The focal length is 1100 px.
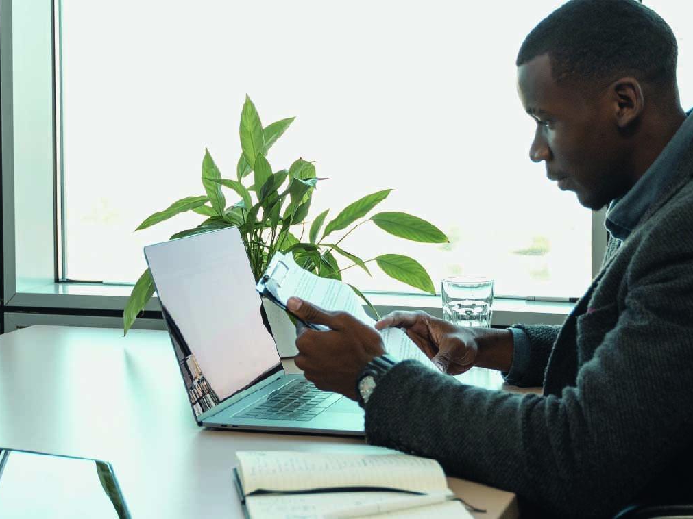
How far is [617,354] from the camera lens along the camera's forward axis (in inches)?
40.3

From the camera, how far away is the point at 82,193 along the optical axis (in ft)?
8.78

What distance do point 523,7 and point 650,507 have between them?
1.50m

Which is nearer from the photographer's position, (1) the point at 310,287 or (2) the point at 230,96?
(1) the point at 310,287

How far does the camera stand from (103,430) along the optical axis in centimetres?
130

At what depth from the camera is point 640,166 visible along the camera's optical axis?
48.7 inches

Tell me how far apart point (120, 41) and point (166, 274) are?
1385mm

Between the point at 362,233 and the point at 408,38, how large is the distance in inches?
17.3

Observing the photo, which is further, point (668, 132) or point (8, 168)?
point (8, 168)

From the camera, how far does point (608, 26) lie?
118 centimetres

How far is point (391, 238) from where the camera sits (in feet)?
8.13

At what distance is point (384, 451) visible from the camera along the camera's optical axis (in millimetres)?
1183

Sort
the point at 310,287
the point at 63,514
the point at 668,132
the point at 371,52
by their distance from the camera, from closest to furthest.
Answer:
the point at 63,514, the point at 668,132, the point at 310,287, the point at 371,52

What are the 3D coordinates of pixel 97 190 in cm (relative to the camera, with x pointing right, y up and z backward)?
(-60, 17, -265)

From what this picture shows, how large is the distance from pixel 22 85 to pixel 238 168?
2.54 feet

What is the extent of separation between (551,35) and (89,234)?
1.73 m

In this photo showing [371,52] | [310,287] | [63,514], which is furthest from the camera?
[371,52]

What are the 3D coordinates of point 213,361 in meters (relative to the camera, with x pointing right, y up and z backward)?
(-0.17, -0.13, -1.39)

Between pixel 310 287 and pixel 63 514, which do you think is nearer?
pixel 63 514

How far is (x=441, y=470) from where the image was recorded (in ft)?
3.52

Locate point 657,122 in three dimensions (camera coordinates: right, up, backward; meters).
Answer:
(0.34, 0.15, -1.21)

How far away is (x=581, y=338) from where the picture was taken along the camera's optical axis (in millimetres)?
1194

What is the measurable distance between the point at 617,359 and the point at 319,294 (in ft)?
2.06
